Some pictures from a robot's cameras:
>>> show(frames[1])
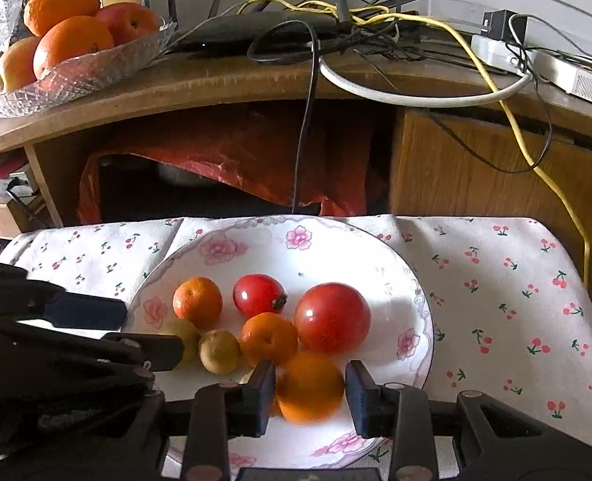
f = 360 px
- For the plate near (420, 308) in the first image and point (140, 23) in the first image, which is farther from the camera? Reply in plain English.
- Point (140, 23) in the first image is the more distant one.
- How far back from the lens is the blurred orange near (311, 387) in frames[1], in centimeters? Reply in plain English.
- The camera is 13 centimeters from the blurred orange near (311, 387) in frames[1].
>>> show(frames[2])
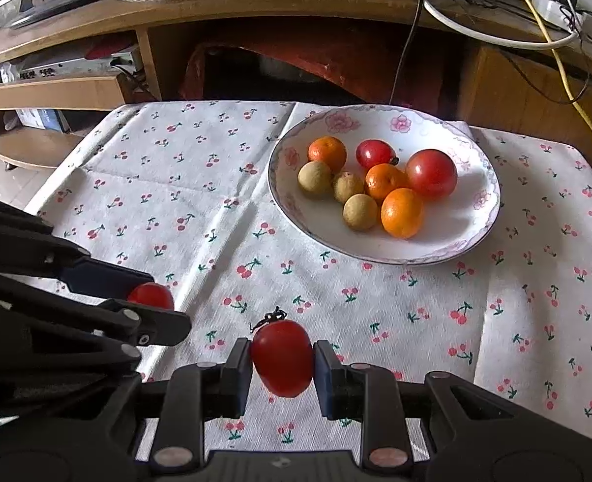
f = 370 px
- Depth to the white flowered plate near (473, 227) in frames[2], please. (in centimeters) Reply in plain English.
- Roughly 24 centimeters from the viewpoint.
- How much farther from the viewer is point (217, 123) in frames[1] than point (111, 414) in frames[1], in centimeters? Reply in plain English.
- 31 centimeters behind.
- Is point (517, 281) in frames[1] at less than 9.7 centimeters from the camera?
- no
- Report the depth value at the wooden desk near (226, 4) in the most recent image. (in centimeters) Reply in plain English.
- The wooden desk near (226, 4) in the most recent image sits about 32 centimeters away.
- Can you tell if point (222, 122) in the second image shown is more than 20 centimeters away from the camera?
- yes
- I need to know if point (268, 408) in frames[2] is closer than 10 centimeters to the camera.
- no
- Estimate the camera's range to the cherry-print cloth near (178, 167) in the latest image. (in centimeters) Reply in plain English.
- About 34 centimeters.
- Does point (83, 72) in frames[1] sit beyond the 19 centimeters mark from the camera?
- yes
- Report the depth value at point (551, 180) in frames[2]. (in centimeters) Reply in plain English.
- Close to 29 centimeters.
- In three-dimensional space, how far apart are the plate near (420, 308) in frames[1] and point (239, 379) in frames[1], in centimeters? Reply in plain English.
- It's about 11 centimeters.
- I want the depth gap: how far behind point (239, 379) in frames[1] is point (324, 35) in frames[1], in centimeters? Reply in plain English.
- About 15 centimeters further away.
